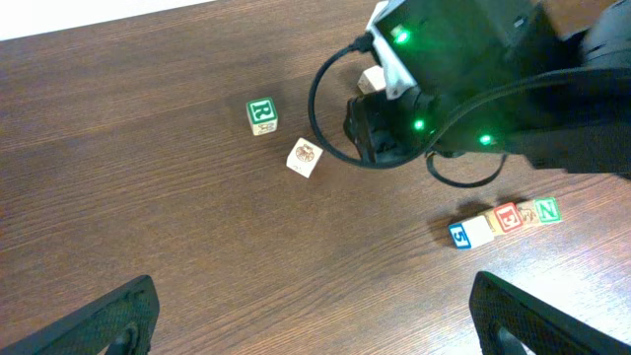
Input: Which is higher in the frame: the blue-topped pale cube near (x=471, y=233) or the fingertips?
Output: the blue-topped pale cube near (x=471, y=233)
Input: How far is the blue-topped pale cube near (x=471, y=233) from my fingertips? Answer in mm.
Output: 317 millimeters
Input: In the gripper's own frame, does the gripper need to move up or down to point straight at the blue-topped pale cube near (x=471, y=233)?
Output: down
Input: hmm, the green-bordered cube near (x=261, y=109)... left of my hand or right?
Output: left
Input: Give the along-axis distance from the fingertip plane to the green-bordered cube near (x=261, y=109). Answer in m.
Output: 0.293 meters
